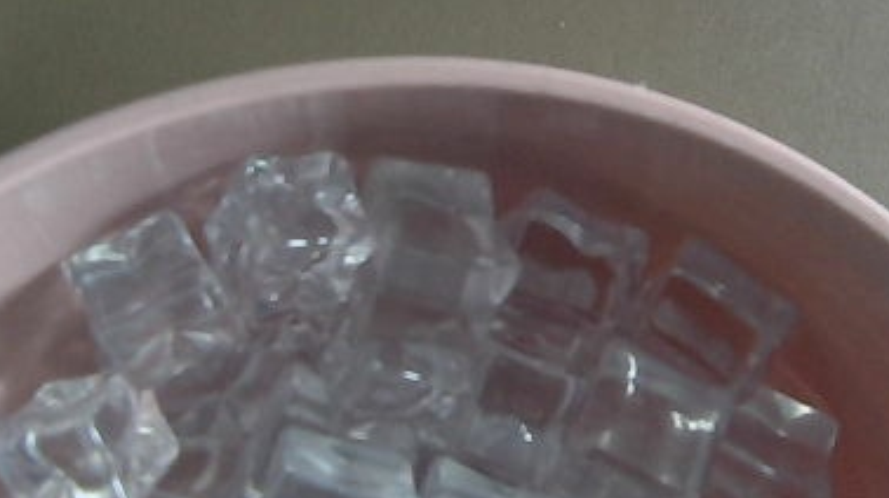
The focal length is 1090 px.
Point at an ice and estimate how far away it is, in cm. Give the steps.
Location: (716, 325)
Endpoints: (655, 280), (765, 357)
Span in pixels = √((765 - 655)² + (357 - 280)²) = 134 px
Actual span ≈ 2.3 cm
Distance from the camera = focal length · actual span / span in pixels = 1090 · 2.3 / 134 = 18.7 cm
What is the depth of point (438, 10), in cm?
22.5
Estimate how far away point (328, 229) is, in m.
0.17
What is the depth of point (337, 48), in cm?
22.2
